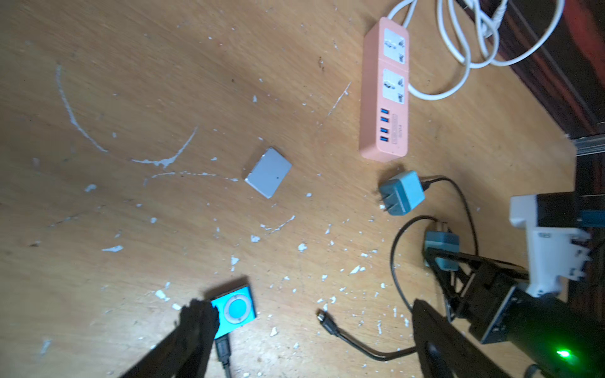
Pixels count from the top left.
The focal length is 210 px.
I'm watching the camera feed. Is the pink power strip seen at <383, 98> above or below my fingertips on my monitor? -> In the photo, the pink power strip seen at <383, 98> is above the fingertips.
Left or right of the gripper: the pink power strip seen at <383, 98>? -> With the gripper as reference, the pink power strip seen at <383, 98> sits to the right.
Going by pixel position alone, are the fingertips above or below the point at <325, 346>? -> The fingertips appear above the point at <325, 346> in the image.
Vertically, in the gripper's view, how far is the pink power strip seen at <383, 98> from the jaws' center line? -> The tool-frame vertical offset from the gripper line to the pink power strip seen at <383, 98> comes out to 68 millimetres up.
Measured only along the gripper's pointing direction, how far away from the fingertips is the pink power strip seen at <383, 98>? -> The fingertips would draw level with the pink power strip seen at <383, 98> after a forward move of 201 millimetres.
